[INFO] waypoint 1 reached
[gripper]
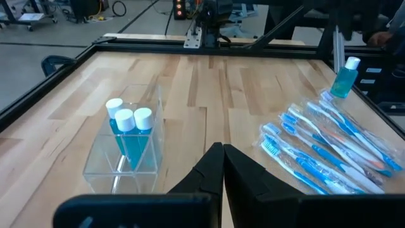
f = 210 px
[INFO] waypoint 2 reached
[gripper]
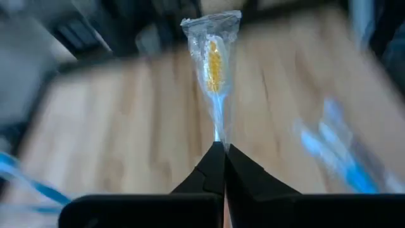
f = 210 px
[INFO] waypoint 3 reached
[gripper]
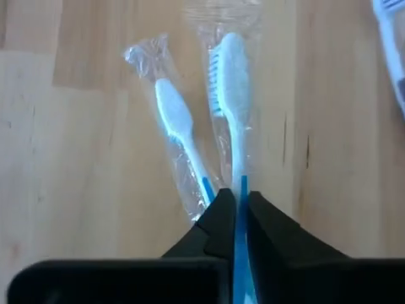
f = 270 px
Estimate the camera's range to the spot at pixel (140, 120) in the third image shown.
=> 149 millimeters
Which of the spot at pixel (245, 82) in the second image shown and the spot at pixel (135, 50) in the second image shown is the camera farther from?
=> the spot at pixel (135, 50) in the second image shown
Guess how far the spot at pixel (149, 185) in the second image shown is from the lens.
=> 336 millimeters
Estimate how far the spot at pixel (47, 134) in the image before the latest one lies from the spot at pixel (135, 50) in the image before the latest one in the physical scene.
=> 277 millimeters
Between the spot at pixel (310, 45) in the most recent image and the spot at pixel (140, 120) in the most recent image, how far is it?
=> 102 millimeters
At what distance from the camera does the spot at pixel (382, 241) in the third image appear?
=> 132 millimeters
